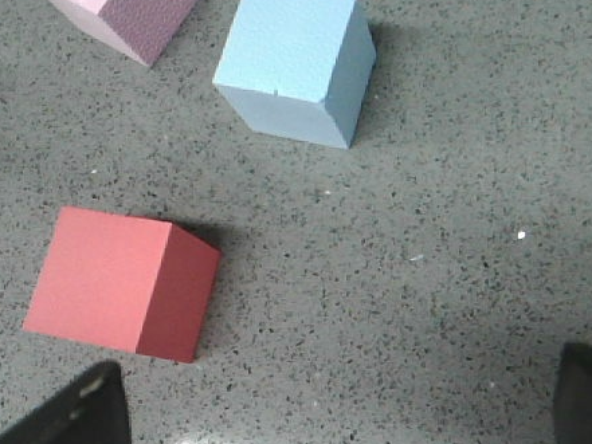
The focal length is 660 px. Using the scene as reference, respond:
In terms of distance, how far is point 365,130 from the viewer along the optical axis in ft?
1.200

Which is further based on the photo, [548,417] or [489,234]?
[489,234]

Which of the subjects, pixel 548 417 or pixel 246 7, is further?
pixel 246 7

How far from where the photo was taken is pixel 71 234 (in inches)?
12.87

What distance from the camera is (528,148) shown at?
33.9cm

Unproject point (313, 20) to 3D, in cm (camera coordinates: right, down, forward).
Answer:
(0.9, -9.8, 32.1)

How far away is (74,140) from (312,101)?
0.178 m

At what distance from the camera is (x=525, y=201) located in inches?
13.06

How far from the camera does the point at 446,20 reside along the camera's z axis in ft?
1.220

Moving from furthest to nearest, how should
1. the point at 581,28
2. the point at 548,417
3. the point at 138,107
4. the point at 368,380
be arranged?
1. the point at 138,107
2. the point at 581,28
3. the point at 368,380
4. the point at 548,417

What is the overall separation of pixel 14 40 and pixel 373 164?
26.2 cm

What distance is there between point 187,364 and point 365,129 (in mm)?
160

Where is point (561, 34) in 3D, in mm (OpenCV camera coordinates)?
(144, -102, 351)

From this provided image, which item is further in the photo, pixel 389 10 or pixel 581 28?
pixel 389 10

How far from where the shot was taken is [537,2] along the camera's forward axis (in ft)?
1.183

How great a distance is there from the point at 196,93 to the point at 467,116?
0.530ft

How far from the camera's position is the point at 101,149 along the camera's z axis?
1.345 ft

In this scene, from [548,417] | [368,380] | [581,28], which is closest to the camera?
[548,417]

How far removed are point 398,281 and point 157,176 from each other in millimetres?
155

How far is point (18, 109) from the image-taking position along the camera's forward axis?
436 millimetres

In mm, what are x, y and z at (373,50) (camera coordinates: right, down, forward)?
(44, -96, 368)

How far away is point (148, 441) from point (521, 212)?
226mm

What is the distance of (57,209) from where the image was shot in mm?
406
